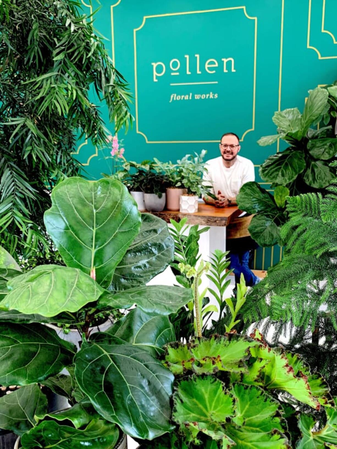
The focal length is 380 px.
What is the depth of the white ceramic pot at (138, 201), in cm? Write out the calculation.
Opposite edges: (134, 191), (144, 211)
True size ~ 15.6 cm
Apparent size = sqrt((144 - 134)**2 + (211 - 191)**2) = 22 px
Distance = focal length * true size / apparent size = 380 * 15.6 / 22 = 269.5 cm
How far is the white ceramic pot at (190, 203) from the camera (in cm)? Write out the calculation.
Opposite edges: (188, 195), (188, 213)
True size ~ 12.9 cm
Apparent size = 213 - 195 = 18 px
Distance = focal length * true size / apparent size = 380 * 12.9 / 18 = 272.3 cm
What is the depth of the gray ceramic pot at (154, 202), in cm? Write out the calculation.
Opposite edges: (144, 200), (165, 200)
True size ~ 15.0 cm
Apparent size = 165 - 144 = 21 px
Distance = focal length * true size / apparent size = 380 * 15.0 / 21 = 271.4 cm
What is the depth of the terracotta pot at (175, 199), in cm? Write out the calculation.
Opposite edges: (175, 188), (176, 211)
True size ~ 16.4 cm
Apparent size = sqrt((176 - 175)**2 + (211 - 188)**2) = 23 px
Distance = focal length * true size / apparent size = 380 * 16.4 / 23 = 271.0 cm
